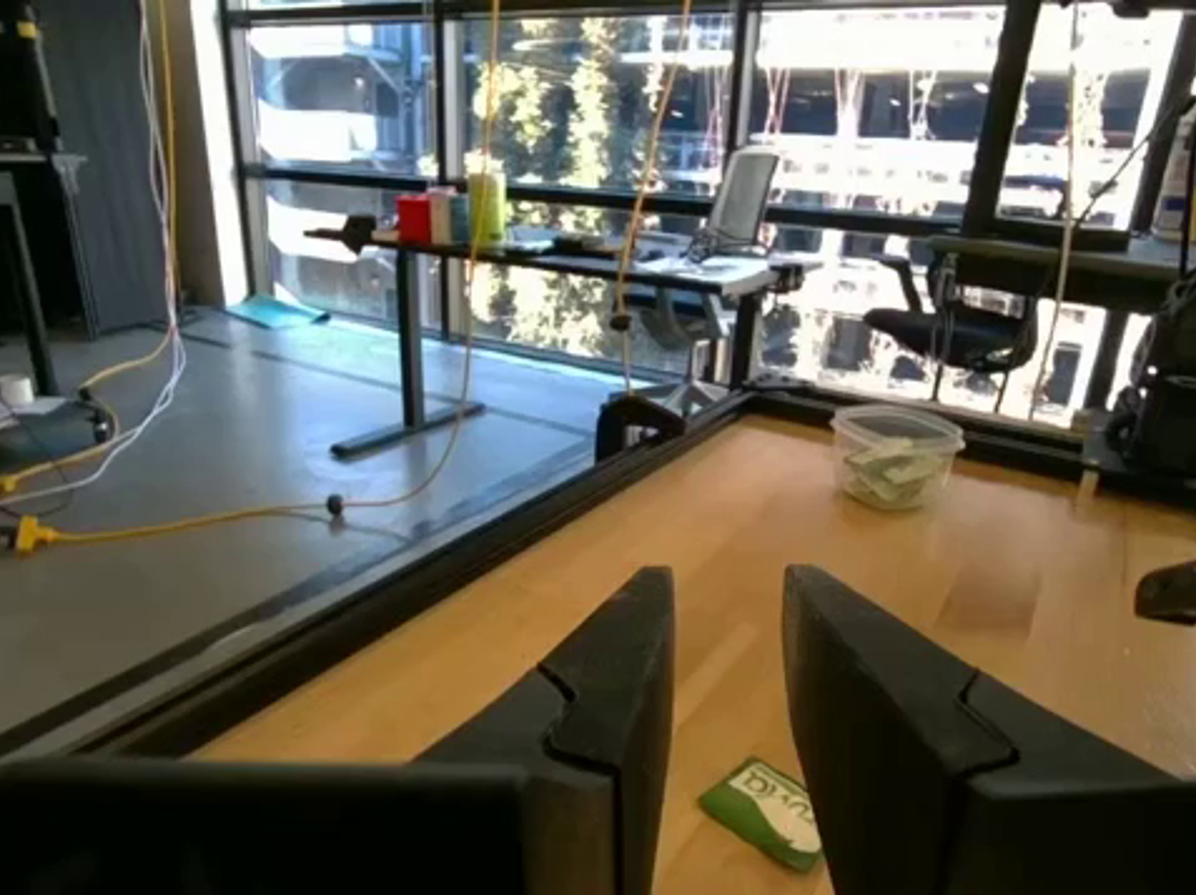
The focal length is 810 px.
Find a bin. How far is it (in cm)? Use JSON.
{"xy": [898, 457], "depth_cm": 59.9}
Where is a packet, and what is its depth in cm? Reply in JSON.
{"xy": [760, 808], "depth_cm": 33.0}
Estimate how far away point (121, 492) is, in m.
2.49
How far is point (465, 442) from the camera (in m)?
3.06
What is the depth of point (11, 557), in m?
2.10
